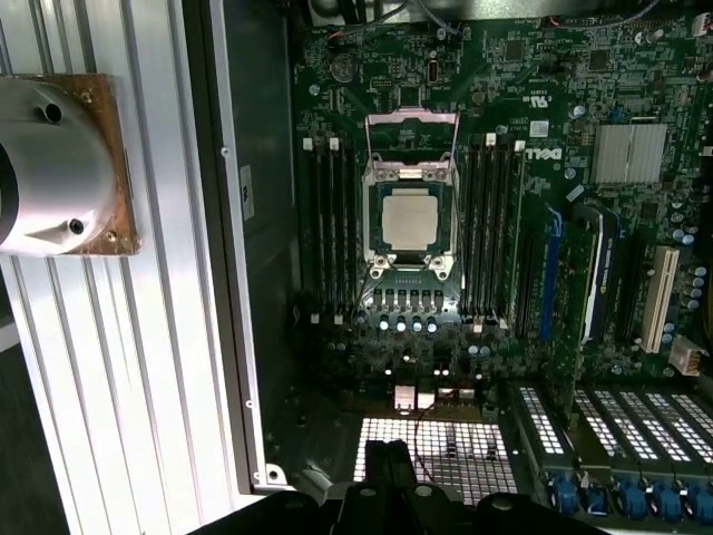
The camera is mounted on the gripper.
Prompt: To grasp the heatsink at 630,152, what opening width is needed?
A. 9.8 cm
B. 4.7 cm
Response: B

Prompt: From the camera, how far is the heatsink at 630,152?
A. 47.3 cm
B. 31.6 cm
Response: B

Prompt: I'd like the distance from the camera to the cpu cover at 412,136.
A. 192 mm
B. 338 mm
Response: B

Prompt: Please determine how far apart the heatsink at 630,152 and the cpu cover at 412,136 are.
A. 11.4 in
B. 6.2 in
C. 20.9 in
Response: B

